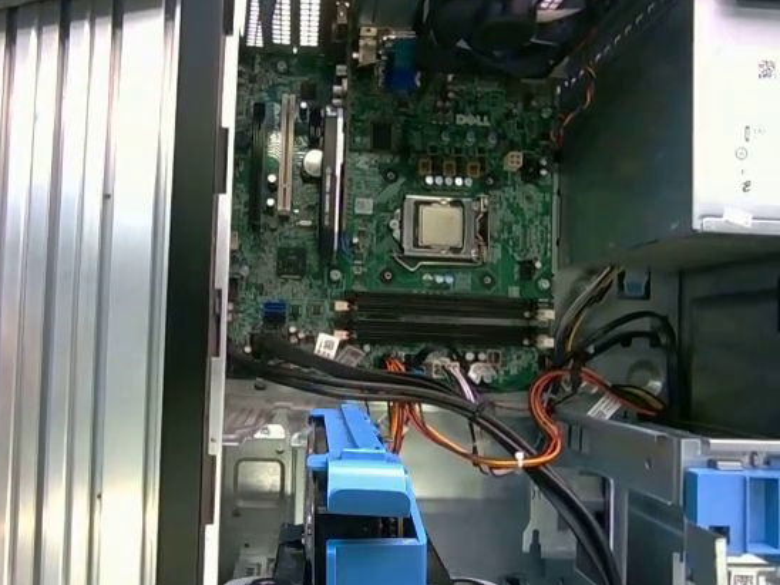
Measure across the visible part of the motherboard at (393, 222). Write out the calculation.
Real span ~ 22.2 cm
Edges: (387, 354), (402, 37)
Span in pixels = sqrt((402 - 387)**2 + (354 - 37)**2) = 317 px
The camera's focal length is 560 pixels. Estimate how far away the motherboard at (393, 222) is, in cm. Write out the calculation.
Distance from the camera = focal length * real span / span in pixels = 560 * 22.2 / 317 = 39.2 cm
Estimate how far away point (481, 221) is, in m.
0.417
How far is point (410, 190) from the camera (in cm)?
41.6
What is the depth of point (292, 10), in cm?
35.8
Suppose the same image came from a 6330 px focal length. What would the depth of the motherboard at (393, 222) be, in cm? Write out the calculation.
Distance from the camera = focal length * real span / span in pixels = 6330 * 22.2 / 317 = 443.3 cm
